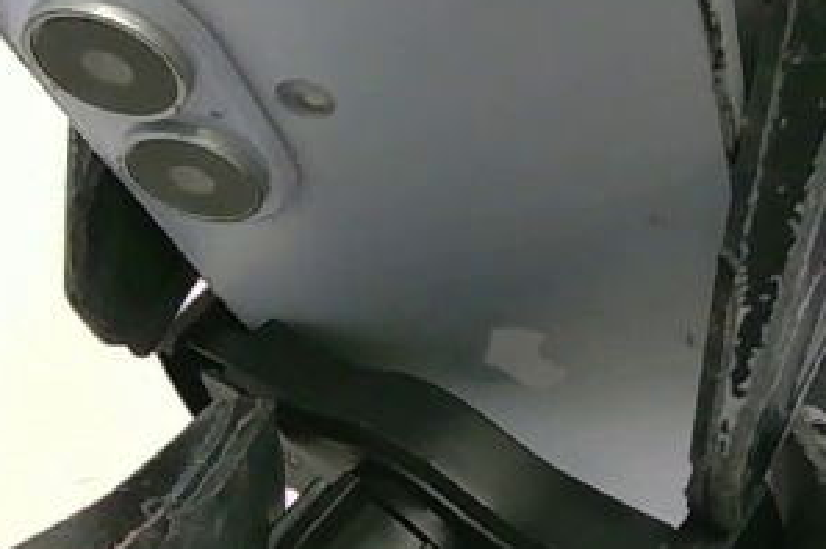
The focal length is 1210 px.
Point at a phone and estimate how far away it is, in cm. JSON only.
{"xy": [386, 59], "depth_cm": 10.6}
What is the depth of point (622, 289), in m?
0.123
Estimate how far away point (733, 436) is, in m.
0.120
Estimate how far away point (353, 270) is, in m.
0.129
